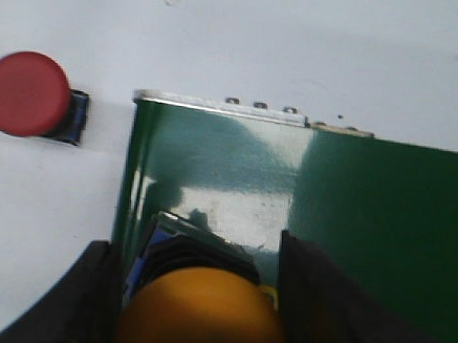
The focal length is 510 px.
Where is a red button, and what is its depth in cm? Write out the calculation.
Position in the image: (25, 92)
Edges: (25, 51), (25, 135)
Apparent size = 135 − 51 = 84 px
Actual size ≈ 3.7 cm
Distance from the camera = focal length × actual size / apparent size = 510 × 3.7 / 84 = 22.5 cm
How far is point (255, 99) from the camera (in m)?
0.309
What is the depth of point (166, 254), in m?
0.148
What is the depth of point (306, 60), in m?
0.314
